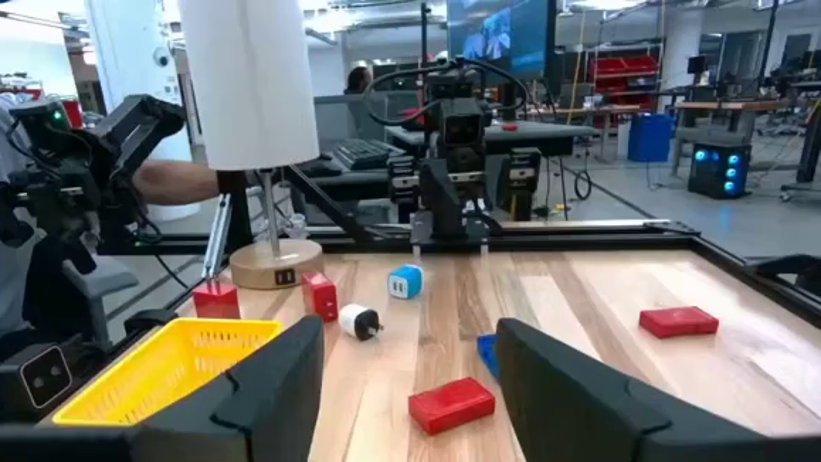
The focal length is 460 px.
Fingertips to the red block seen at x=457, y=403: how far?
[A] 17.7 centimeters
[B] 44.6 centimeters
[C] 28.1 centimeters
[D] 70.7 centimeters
C
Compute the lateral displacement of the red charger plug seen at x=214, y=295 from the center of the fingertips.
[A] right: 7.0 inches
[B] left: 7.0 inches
B
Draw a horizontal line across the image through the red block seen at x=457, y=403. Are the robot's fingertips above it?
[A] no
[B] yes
B
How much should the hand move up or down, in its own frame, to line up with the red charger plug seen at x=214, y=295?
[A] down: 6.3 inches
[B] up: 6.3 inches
A
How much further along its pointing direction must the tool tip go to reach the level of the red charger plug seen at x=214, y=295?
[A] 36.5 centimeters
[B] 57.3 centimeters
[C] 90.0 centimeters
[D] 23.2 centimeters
A
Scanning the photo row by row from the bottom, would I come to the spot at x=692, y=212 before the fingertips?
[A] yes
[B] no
B
